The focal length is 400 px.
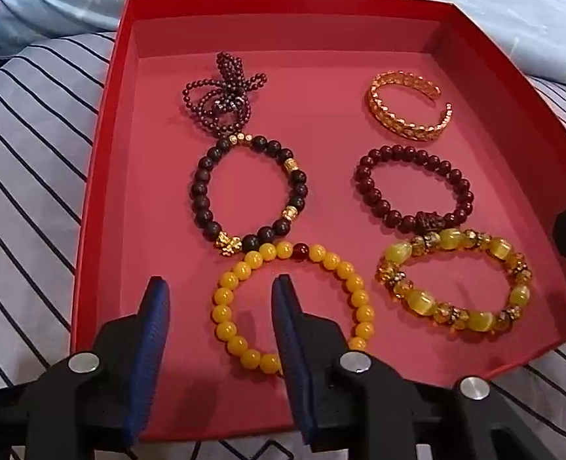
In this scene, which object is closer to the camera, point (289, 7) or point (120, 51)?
point (120, 51)

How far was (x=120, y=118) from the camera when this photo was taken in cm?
18.1

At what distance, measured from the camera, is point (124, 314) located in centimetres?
15.3

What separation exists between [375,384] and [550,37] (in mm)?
392

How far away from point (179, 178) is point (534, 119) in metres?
0.211

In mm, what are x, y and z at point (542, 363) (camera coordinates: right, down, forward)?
(129, 68, 161)

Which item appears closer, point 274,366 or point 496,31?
point 274,366

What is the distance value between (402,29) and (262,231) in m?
0.200

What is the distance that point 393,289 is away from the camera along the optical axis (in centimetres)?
17.4

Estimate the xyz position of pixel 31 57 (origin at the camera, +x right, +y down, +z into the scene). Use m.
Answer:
(-0.186, -0.127, 0.239)

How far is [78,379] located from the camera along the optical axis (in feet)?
0.225

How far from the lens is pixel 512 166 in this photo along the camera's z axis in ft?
0.748

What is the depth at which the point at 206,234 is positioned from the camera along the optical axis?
177 mm

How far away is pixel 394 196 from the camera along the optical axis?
0.205 m

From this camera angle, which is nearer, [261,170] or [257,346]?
[257,346]

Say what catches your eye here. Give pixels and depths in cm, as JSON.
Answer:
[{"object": "open gold metal cuff", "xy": [408, 103], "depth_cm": 24.9}, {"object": "carved charm", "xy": [428, 222], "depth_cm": 19.1}, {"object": "shallow red cardboard tray", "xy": [103, 175], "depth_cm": 14.5}]

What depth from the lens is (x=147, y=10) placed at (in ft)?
0.710

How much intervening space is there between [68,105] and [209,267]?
5.70 inches
